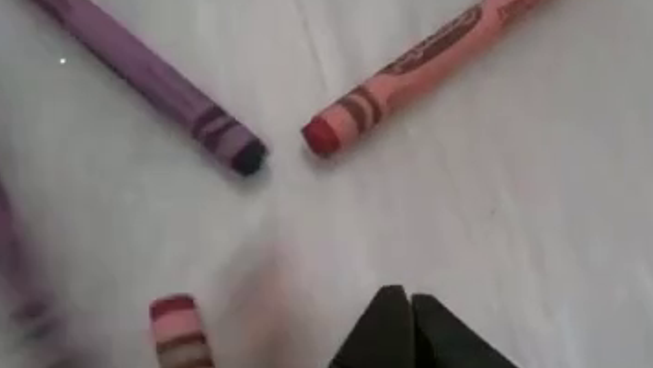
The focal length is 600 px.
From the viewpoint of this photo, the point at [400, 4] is 8 in away.
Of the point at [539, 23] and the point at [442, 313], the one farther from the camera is the point at [539, 23].
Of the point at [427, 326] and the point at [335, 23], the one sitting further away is the point at [335, 23].
